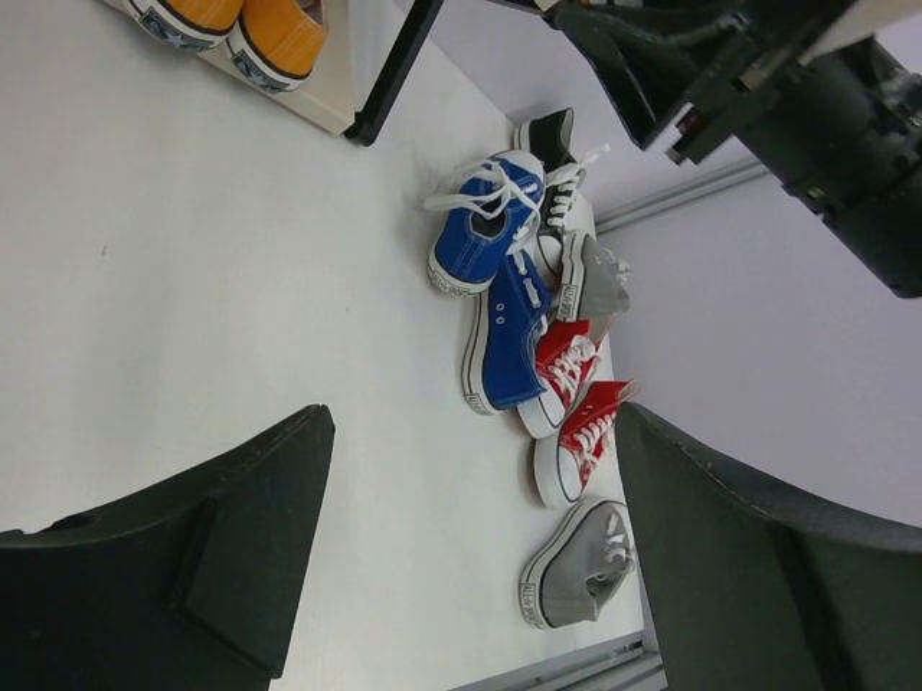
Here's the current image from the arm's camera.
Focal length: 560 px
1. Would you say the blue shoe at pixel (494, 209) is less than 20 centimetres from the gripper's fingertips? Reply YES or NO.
NO
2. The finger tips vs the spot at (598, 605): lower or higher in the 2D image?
higher
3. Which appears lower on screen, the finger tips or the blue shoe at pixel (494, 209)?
the finger tips
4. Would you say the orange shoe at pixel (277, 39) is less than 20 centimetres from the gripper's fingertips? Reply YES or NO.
NO
